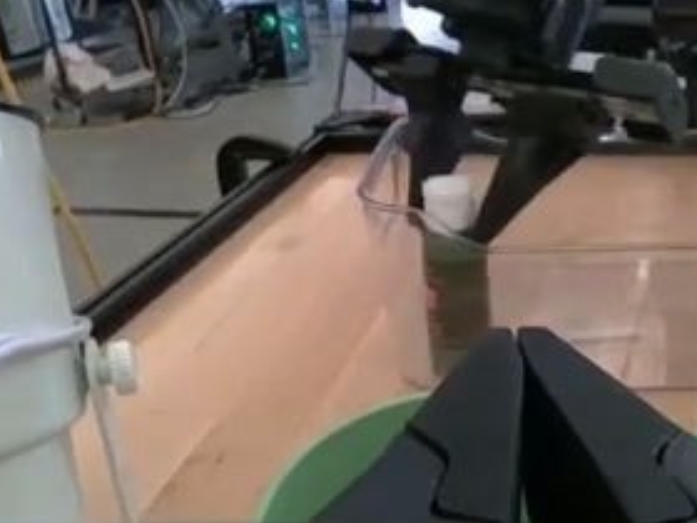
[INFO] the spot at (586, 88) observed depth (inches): 13.8
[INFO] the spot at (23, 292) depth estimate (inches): 9.2
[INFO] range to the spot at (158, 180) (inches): 137.5
